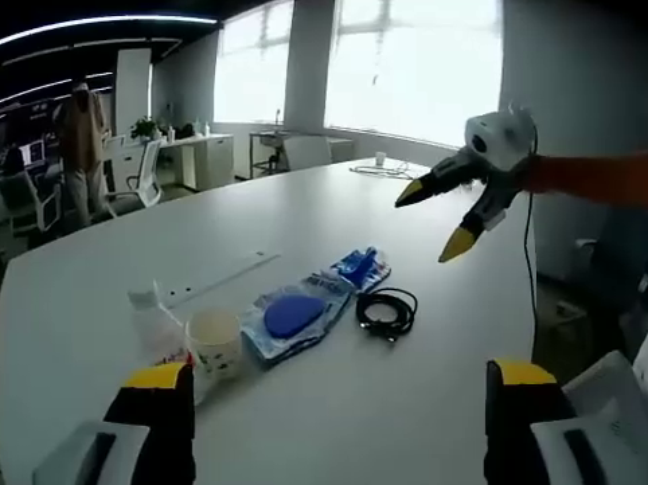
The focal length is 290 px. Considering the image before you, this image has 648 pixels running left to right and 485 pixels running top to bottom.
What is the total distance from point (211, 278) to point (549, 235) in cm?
247.4

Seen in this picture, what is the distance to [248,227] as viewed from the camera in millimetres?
776

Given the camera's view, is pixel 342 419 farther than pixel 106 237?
No

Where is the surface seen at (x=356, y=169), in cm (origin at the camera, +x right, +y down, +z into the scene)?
(18.6, -41.6, 157.7)

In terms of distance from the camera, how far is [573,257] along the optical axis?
5.601ft

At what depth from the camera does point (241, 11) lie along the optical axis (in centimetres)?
304.1

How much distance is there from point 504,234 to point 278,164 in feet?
9.00

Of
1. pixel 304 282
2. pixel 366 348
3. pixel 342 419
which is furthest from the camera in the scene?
pixel 304 282

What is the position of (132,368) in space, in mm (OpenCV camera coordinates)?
(-284, 184, 315)

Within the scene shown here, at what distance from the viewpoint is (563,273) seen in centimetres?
179.5

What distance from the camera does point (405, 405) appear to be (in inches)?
12.19

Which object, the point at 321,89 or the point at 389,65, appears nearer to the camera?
the point at 389,65

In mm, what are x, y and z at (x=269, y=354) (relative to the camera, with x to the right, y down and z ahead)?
(-76, 153, 364)

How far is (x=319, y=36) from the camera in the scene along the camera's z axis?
2540 mm

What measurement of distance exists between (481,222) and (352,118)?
8.903ft

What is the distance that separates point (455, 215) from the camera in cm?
98.1

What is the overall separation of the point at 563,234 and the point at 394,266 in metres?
2.14

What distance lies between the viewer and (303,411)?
0.30 m

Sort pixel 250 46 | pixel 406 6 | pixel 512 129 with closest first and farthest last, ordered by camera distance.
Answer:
pixel 512 129
pixel 406 6
pixel 250 46

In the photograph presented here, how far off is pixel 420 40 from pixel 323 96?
119.7 centimetres

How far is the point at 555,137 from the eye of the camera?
1511 millimetres

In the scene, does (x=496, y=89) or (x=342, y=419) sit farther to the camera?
(x=496, y=89)

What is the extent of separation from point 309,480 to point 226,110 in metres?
4.53
